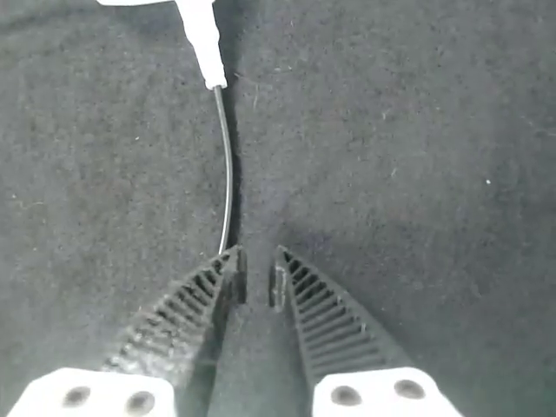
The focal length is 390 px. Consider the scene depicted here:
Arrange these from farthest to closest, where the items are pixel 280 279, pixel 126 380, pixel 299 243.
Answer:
1. pixel 299 243
2. pixel 280 279
3. pixel 126 380

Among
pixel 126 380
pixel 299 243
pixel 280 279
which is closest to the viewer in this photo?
pixel 126 380

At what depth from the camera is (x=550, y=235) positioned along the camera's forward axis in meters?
0.126

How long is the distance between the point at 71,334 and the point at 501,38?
183 mm

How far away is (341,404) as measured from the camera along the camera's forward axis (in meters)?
0.075

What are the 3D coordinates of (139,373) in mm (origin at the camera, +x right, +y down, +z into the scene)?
(-27, 34, 79)

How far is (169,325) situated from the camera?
9.3cm

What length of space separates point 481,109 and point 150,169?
0.385 feet

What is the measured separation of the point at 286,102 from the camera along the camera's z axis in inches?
5.58

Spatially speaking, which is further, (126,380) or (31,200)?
(31,200)

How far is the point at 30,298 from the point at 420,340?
141 mm

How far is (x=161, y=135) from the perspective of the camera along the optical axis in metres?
0.147

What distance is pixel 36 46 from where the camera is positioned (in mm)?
157

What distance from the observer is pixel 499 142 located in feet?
0.429

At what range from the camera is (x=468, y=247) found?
5.10 inches

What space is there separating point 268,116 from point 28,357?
12.6 cm

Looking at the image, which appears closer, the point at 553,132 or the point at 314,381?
the point at 314,381

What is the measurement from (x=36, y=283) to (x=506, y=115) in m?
0.177

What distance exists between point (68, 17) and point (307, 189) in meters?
0.117

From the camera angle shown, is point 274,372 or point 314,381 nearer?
point 314,381

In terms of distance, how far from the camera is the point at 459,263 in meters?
0.130

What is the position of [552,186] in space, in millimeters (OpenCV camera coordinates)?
(90, -5, 127)

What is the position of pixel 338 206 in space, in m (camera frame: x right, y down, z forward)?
(0.023, 0.001, 0.136)
